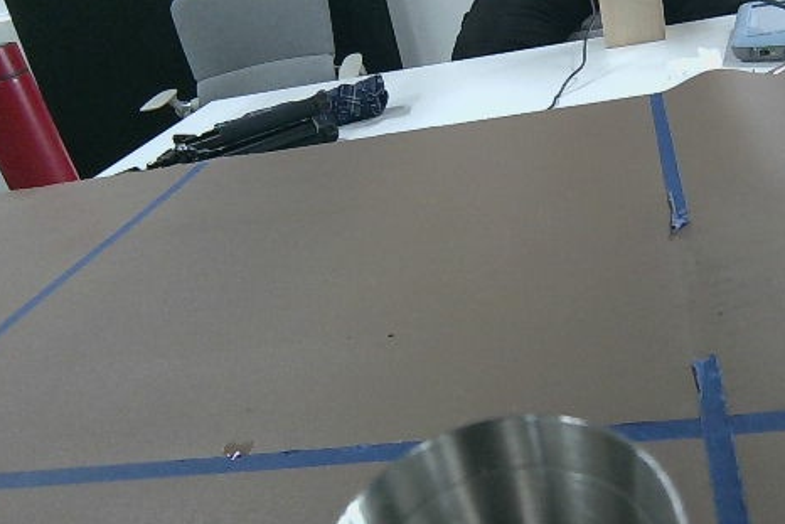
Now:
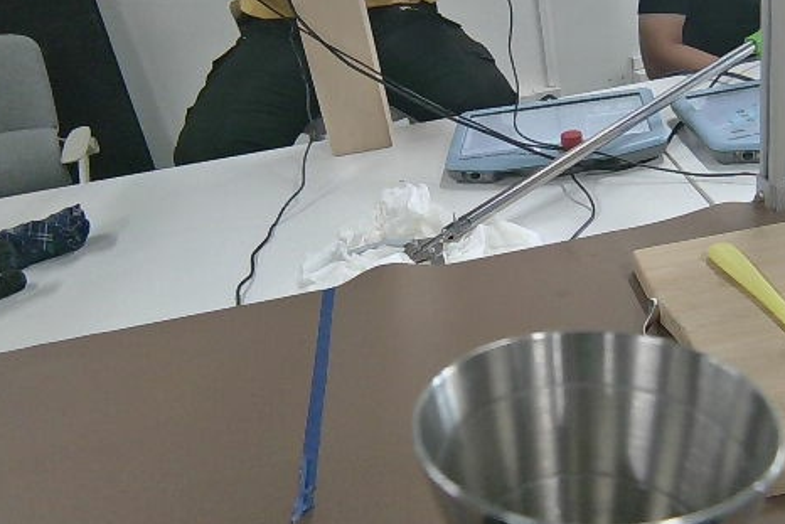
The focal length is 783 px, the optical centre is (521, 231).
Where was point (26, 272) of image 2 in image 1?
[338, 128]
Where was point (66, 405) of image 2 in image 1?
[422, 167]
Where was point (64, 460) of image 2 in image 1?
[431, 198]
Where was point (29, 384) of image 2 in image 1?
[385, 156]
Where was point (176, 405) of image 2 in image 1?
[526, 165]
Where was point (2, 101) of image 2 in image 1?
[290, 29]
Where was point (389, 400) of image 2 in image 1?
[748, 158]
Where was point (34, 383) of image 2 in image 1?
[389, 155]
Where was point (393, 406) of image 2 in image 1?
[753, 163]
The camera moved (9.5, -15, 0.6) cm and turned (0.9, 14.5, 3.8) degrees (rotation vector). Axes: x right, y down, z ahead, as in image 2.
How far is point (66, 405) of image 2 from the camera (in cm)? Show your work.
Match in image 1: (422, 167)
Lens distortion: small
Without the rotation = (422, 167) rotated by (-0.9, -14.5, -3.8) degrees = (206, 190)
Parallax in y = 190 − 405 = -215 px
Pixels from centre = 190 − 231 = -41 px
Depth = (focal length × move down − pixels from centre × move ahead) ÷ parallax = (783 × (-15) − (-41) × 0.6) ÷ (-215) = (-11745 − (-24.6)) ÷ (-215) = -11720.4 ÷ (-215) = 54.5 cm
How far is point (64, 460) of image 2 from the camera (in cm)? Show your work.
Match in image 1: (431, 198)
Lens distortion: small
Without the rotation = (431, 198) rotated by (-0.9, -14.5, -3.8) degrees = (218, 222)
Parallax in y = 222 − 460 = -238 px
Pixels from centre = 222 − 231 = -9 px
Depth = (focal length × move down − pixels from centre × move ahead) ÷ parallax = (783 × (-15) − (-9) × 0.6) ÷ (-238) = (-11745 − (-5.4)) ÷ (-238) = -11739.6 ÷ (-238) = 49.3 cm
